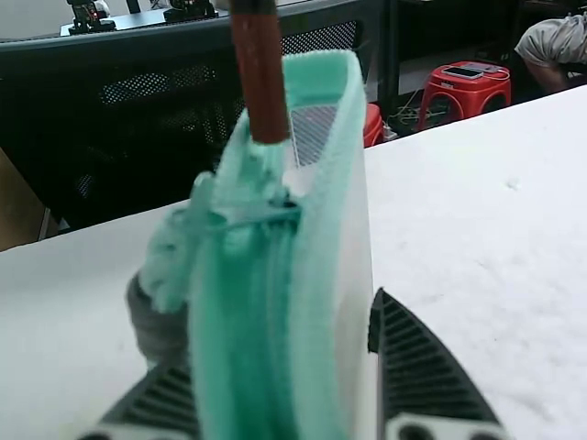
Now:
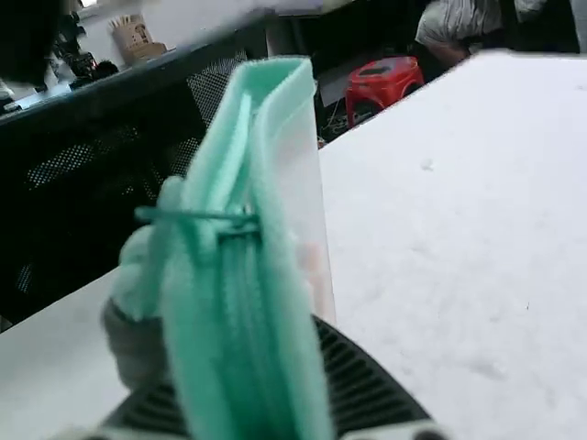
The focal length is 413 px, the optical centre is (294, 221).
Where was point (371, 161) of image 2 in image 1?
[450, 164]
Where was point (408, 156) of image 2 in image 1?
[492, 169]
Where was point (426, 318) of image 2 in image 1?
[482, 339]
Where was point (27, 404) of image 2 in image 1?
[64, 309]
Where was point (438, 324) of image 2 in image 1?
[494, 349]
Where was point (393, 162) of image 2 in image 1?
[475, 171]
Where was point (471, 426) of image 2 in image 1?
out of view
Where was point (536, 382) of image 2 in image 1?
[586, 435]
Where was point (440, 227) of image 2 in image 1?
[514, 251]
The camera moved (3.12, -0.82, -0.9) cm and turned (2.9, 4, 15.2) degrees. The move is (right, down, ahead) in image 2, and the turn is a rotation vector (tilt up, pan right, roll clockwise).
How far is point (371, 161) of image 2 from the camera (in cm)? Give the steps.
Match in image 1: (450, 164)
Lens distortion: small
Corrected for the turn = (450, 164) rotated by (-2.9, -4, -15.2) degrees = (400, 152)
Parallax in x = 400 − 371 = 29 px
Pixels from centre = 400 − 294 = 106 px
Depth = (focal length × move right − pixels from centre × move ahead) / parallax = (413 × 3.12 − 106 × (-0.9)) / 29 = (1288.56 − (-95.4)) / 29 = 1383.96 / 29 = 47.7 cm
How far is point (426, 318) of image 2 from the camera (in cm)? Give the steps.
Match in image 1: (482, 339)
Lens distortion: small
Corrected for the turn = (482, 339) rotated by (-2.9, -4, -15.2) degrees = (477, 309)
Parallax in x = 477 − 426 = 51 px
Pixels from centre = 477 − 294 = 183 px
Depth = (focal length × move right − pixels from centre × move ahead) / parallax = (413 × 3.12 − 183 × (-0.9)) / 51 = (1288.56 − (-164.7)) / 51 = 1453.26 / 51 = 28.5 cm
